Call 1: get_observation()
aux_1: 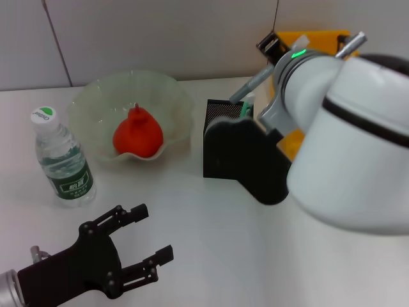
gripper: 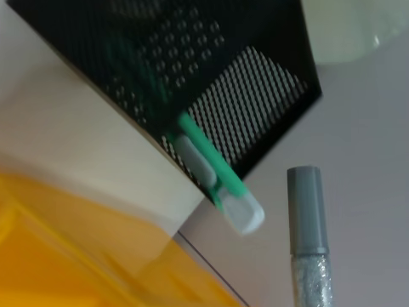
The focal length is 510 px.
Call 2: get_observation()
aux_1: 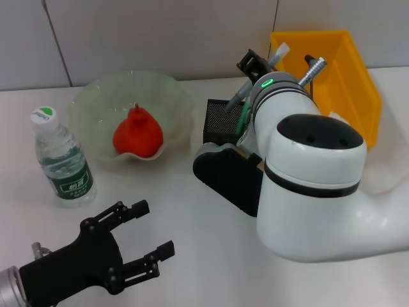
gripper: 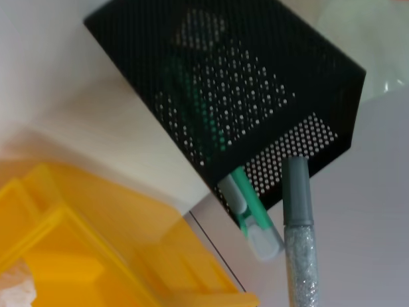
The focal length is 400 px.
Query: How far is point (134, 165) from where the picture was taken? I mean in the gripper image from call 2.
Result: roughly 30.5 cm
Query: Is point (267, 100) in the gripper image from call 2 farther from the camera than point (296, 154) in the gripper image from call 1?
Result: no
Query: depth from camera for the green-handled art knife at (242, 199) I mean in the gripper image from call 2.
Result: roughly 19.2 cm
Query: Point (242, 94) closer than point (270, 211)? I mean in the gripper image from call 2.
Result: yes
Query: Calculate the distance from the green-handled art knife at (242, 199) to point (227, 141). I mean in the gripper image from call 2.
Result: roughly 5.1 cm
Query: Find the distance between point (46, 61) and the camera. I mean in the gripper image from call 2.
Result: roughly 19.7 cm
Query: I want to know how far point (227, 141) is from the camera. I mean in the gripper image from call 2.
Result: roughly 14.9 cm
